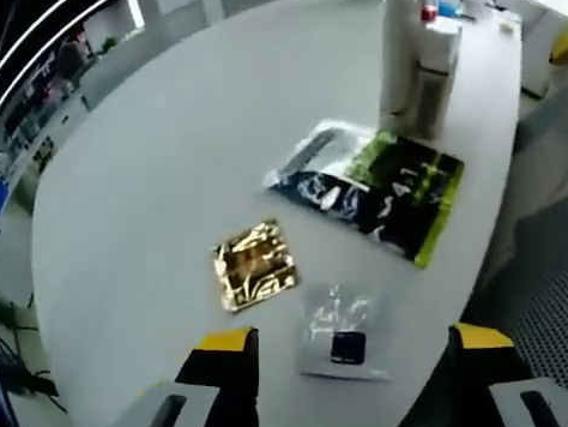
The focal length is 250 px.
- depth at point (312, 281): 0.178 m
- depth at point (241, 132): 0.299 m
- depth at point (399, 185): 0.198 m
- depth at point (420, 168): 0.202 m
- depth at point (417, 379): 0.120 m
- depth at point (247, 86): 0.370 m
